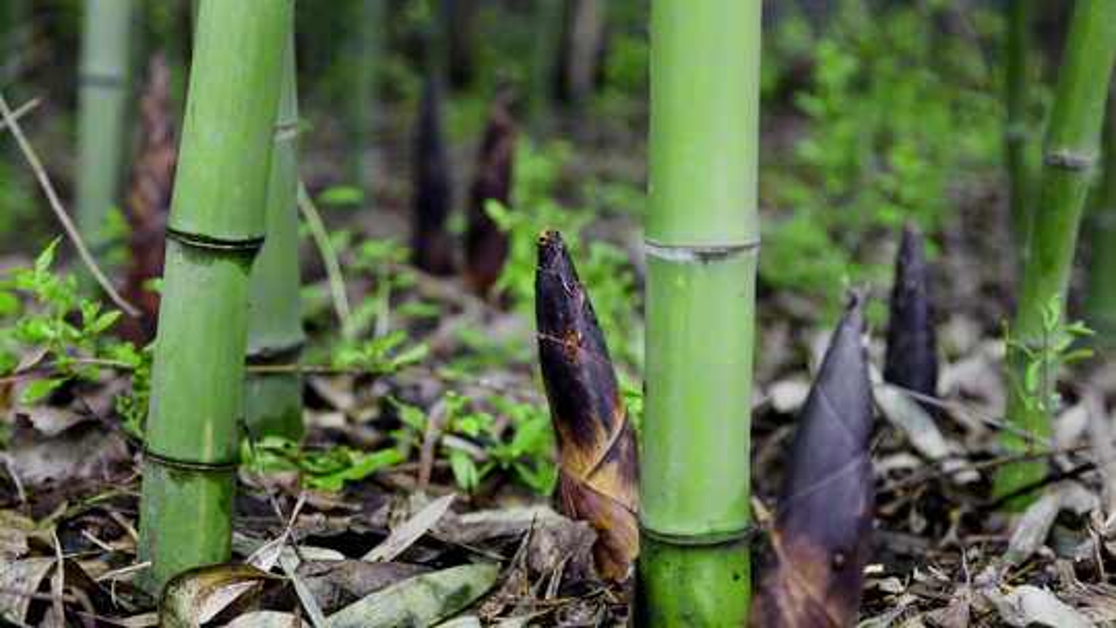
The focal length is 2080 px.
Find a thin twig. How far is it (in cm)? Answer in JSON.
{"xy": [327, 259], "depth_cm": 204.8}
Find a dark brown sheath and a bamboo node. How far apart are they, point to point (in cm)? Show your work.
Dark brown sheath: pixel (585, 414), depth ≈ 145.2 cm
Bamboo node: pixel (699, 250), depth ≈ 130.8 cm
Gap in the image plane ≈ 13.0 cm
Depth gap = 145.2 - 130.8 = 14.4 cm
Total distance = √(gap in the image plane² + depth gap²) = √(13.0² + 14.4²) = 19.4 cm
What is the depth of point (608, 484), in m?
1.47
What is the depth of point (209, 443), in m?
1.42
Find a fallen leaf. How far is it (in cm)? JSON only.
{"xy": [410, 531], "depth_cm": 155.7}
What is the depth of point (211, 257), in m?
1.39
